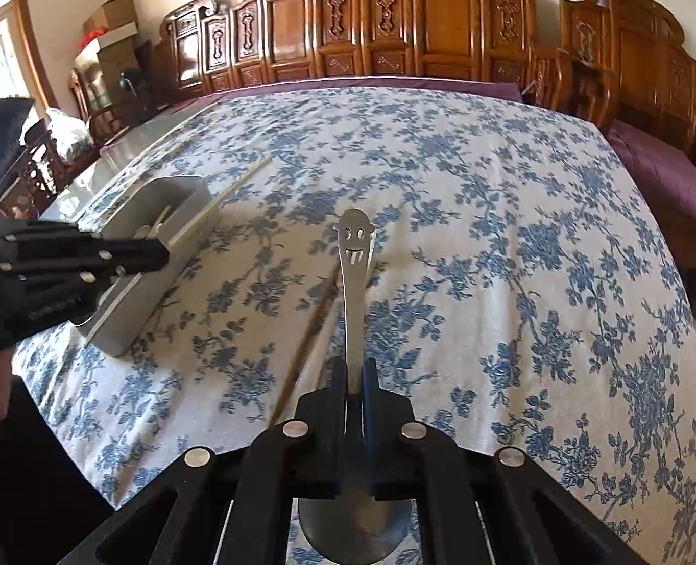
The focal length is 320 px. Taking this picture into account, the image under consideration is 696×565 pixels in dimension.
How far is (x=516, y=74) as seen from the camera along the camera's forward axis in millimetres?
883

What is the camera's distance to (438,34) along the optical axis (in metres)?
0.91

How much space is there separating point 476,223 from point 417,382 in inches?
6.71

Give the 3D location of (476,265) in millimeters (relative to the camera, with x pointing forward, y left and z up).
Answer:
(248, -108, 14)

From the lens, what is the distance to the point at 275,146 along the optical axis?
0.45m

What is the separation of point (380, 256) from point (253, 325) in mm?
120

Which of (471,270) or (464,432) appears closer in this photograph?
(464,432)

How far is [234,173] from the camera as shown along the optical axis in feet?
1.35

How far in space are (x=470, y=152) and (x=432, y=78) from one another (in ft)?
2.92

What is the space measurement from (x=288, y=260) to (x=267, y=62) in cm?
145.5

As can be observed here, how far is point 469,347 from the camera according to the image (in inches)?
7.97

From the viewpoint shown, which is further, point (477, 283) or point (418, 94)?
point (418, 94)

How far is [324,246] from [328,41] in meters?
1.30

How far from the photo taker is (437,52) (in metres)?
0.96

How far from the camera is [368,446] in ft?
0.25

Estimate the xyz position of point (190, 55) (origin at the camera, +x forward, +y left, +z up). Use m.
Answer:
(1.308, 0.922, 1.331)

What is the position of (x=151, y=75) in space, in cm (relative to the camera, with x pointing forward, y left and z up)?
(143.3, 129.5, 137.4)

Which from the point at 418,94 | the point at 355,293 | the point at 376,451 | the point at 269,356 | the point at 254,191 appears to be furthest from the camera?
the point at 418,94

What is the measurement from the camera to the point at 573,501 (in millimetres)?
44

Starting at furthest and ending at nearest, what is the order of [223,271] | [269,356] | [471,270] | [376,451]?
1. [223,271]
2. [471,270]
3. [269,356]
4. [376,451]

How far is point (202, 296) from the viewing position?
0.872ft

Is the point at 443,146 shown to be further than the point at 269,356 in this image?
Yes

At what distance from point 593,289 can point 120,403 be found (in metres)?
0.42
